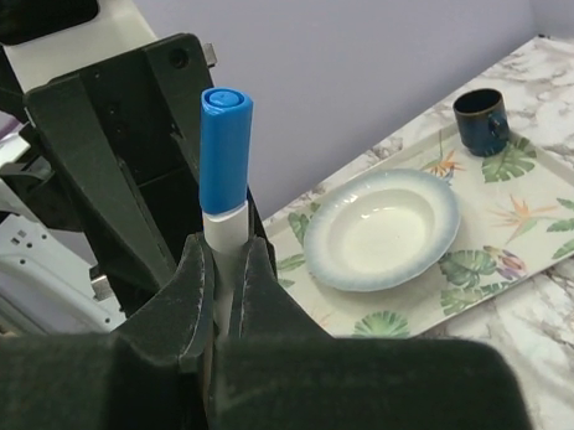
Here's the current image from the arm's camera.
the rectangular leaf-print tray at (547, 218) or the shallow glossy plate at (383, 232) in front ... rectangular leaf-print tray
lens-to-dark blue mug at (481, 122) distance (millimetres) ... 652
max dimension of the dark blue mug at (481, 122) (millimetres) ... 96
